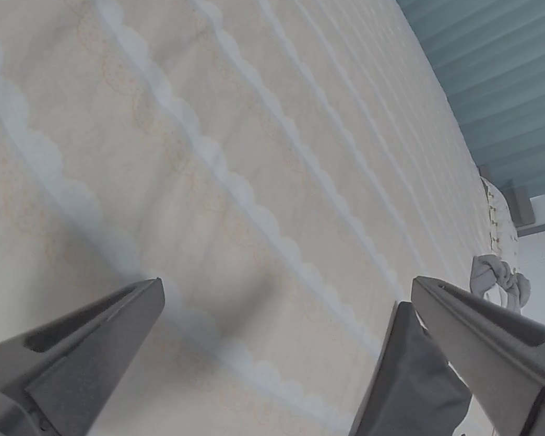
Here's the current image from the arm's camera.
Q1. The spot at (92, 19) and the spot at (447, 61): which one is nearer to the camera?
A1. Pretty sure it's the spot at (92, 19).

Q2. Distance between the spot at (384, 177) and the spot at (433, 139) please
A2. That's roughly 14.7 inches.

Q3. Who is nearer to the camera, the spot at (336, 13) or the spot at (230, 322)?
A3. The spot at (230, 322) sits closer.

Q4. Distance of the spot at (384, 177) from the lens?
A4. About 12.6 inches from the camera.

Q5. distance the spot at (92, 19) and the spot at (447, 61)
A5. 64.9 inches

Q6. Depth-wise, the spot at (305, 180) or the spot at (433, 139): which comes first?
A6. That's the spot at (305, 180).

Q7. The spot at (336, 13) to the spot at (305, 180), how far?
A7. The distance is about 12.1 inches.

